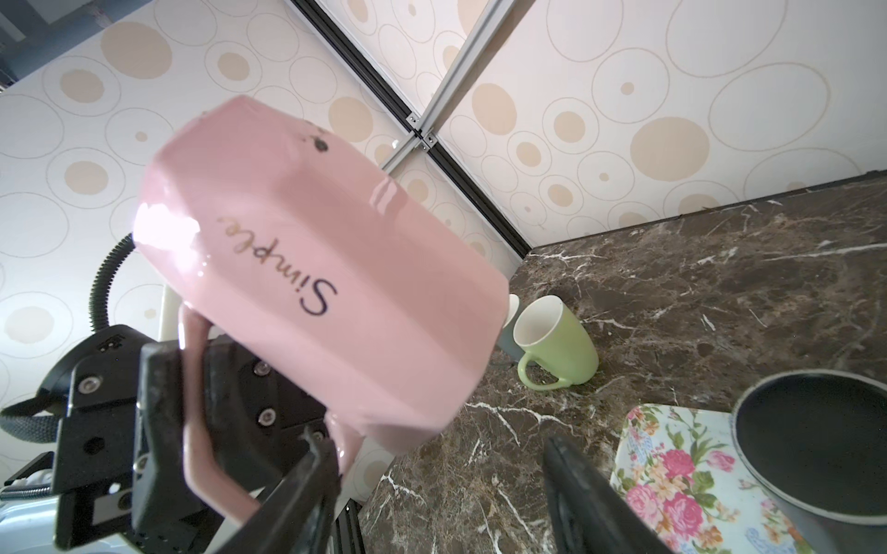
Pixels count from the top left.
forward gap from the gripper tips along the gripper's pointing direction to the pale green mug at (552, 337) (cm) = 25.3
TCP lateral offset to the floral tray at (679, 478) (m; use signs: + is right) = 0.217
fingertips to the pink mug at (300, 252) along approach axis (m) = 0.016
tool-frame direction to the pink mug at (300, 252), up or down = up
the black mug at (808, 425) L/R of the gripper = right
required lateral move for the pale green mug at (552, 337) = right
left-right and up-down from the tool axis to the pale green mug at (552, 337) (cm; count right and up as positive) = 14.2, -15.6
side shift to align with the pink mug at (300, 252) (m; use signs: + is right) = -0.037
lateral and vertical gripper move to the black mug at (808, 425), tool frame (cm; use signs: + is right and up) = 20.9, -6.3
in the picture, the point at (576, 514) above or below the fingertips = below
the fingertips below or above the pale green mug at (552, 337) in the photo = below
